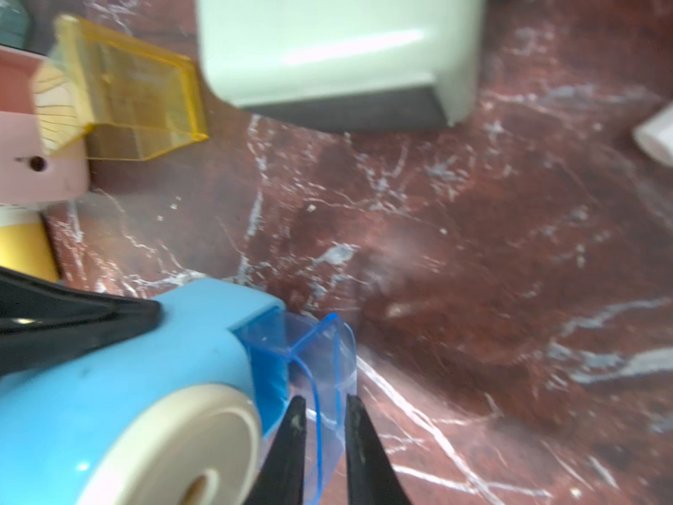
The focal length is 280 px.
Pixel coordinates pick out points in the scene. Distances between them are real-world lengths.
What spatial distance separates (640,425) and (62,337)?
6.61 inches

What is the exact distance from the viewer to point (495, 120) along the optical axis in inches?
3.37

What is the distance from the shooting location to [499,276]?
9.5 cm

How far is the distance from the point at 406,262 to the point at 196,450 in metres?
0.083

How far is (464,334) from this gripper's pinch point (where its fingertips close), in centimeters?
5.5

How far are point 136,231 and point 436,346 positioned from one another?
18.4 cm

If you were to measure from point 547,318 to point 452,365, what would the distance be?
0.034 m

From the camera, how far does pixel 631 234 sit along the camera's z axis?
0.260ft

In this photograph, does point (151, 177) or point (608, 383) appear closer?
point (608, 383)

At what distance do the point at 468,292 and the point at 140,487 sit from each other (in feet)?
0.334

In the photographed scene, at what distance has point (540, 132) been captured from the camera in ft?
0.269

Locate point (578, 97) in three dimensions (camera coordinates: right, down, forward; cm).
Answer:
(6.3, -3.8, 7.7)

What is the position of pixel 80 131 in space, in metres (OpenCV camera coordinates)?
(-0.093, -0.041, 0.098)

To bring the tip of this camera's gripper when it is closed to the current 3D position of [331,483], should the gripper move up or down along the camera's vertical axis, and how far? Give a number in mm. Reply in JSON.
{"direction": "down", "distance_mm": 62}

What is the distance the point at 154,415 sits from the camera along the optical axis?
0.213 ft

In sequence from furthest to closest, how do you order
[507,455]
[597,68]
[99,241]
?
[99,241] → [507,455] → [597,68]

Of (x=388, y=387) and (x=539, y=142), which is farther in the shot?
(x=388, y=387)

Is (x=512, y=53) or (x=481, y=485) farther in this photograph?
(x=481, y=485)

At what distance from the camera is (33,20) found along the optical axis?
174 mm

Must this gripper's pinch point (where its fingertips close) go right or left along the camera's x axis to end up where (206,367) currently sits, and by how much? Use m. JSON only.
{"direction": "left", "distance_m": 0.035}

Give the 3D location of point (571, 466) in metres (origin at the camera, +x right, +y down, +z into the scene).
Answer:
(0.077, 0.066, 0.098)

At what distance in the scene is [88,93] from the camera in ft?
0.299

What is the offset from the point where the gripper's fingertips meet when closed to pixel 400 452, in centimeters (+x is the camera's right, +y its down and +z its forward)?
(3.1, 3.2, 3.0)

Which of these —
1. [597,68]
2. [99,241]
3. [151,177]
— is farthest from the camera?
[99,241]

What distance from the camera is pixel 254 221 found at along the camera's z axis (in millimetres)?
132

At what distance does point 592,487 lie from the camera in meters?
0.097

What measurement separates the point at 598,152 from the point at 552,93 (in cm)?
1.9
